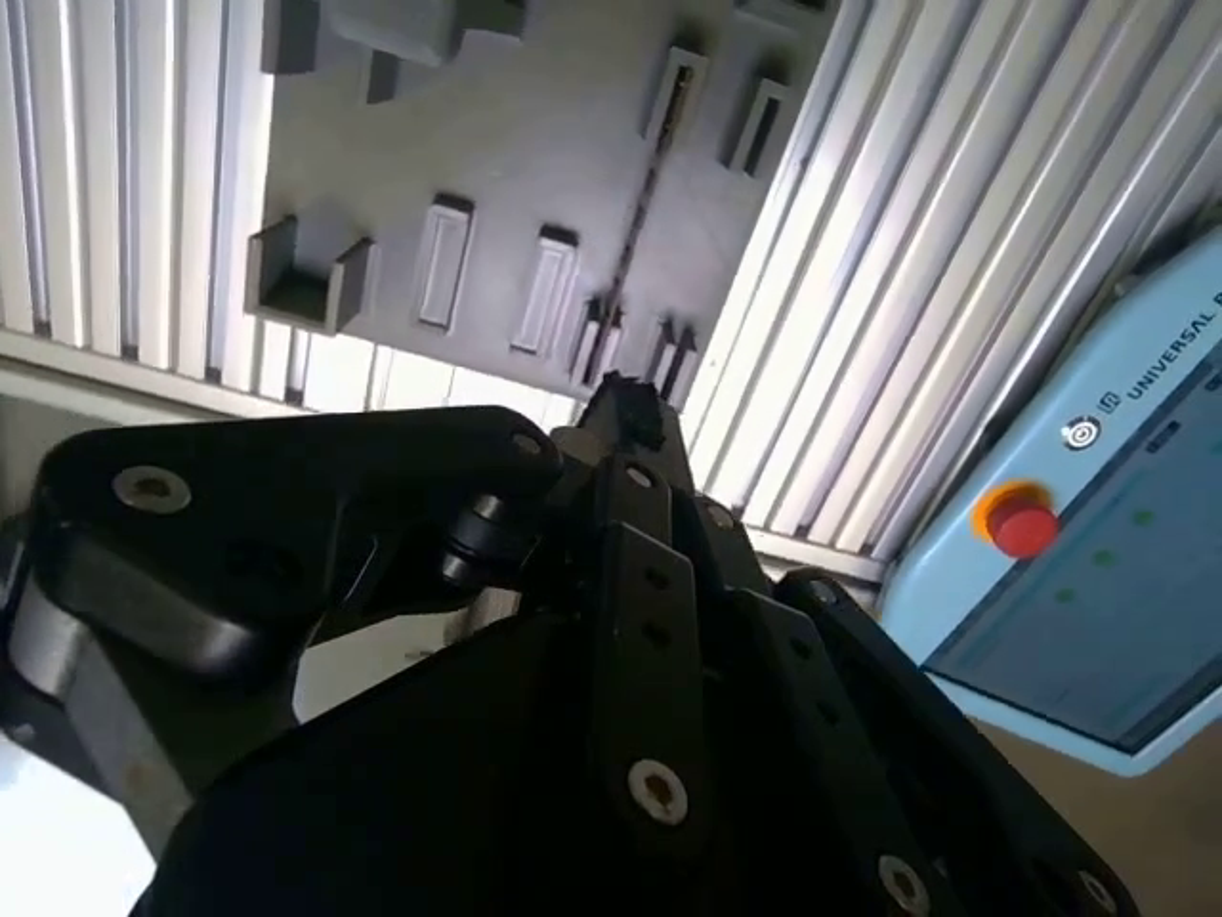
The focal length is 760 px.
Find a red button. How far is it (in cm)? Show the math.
Position in the image: (1020, 524)
Edge pixels: (999, 504), (1045, 550)
Size in pixels = √((1045 − 999)² + (550 − 504)²) = 65 px
Physical size ≈ 3.0 cm
Distance from the camera = focal length × physical size / size in pixels = 760 × 3.0 / 65 = 35.1 cm
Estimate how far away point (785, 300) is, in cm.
35.3
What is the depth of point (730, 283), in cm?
34.2
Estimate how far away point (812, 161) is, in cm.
32.3
